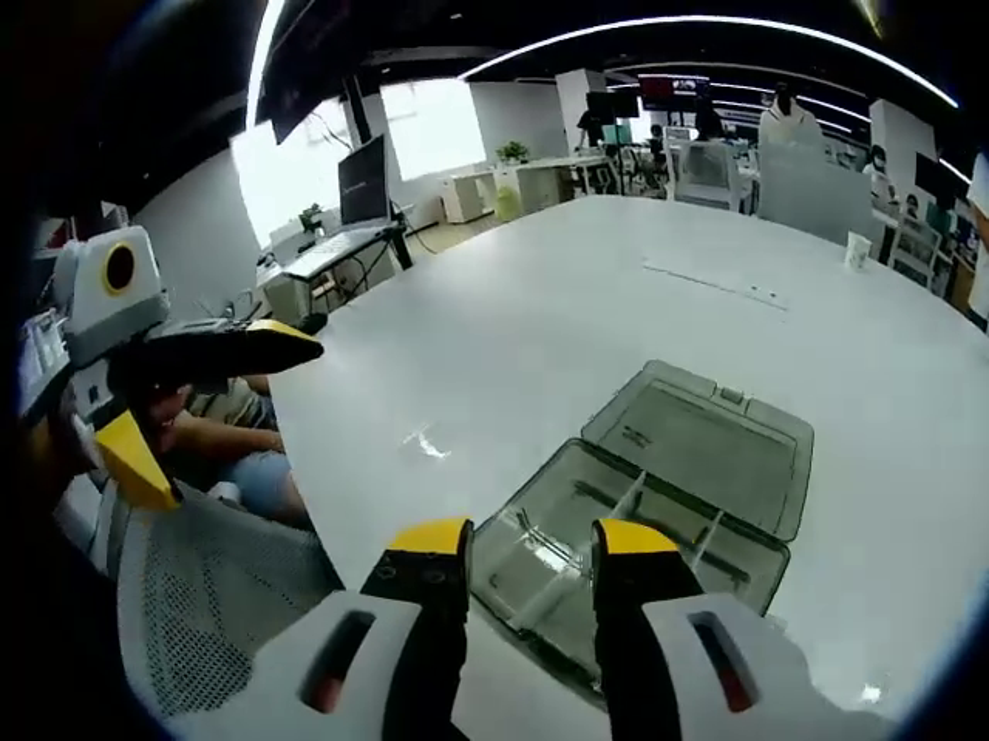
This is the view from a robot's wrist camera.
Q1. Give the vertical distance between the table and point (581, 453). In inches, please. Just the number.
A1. 1.5

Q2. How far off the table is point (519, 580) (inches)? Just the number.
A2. 0.0

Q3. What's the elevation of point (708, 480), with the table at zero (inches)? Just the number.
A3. 0.6

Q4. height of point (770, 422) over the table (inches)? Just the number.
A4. 1.0

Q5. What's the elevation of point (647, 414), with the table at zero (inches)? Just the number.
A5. 1.0

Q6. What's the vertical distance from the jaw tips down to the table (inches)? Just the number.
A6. 3.7

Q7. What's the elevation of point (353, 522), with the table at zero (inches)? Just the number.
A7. 0.0

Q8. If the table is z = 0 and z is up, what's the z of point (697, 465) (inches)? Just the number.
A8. 0.7

